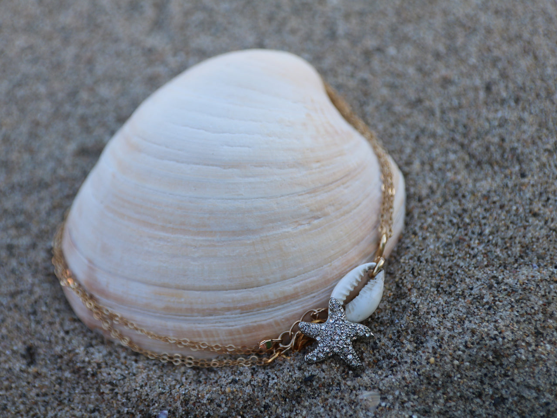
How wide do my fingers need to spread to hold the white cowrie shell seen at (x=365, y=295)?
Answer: My estimate is 0.012 m.
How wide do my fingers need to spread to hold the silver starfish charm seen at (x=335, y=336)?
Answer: My estimate is 0.019 m.
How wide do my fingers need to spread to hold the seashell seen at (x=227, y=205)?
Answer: My estimate is 0.088 m.
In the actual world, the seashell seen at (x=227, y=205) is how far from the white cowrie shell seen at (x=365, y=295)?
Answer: My estimate is 0.043 m.
